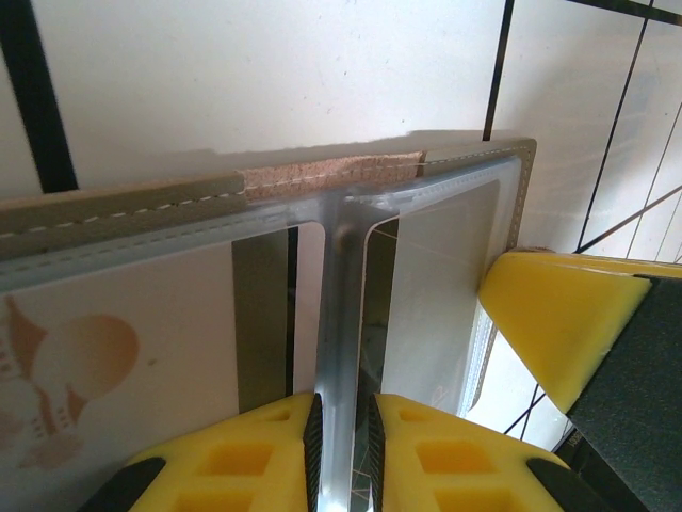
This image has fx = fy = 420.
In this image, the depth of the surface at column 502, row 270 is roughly 12.1 cm.
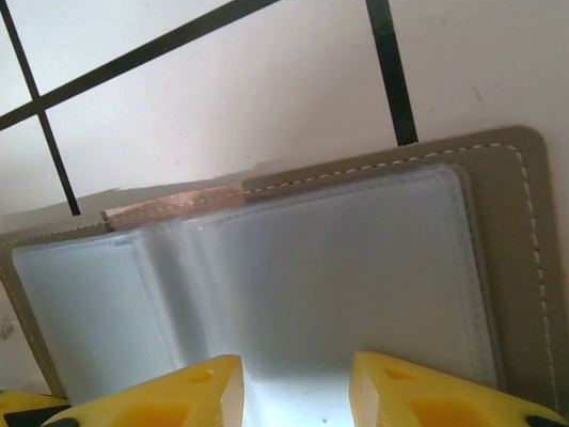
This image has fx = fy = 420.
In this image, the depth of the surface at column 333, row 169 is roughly 8.6 cm.
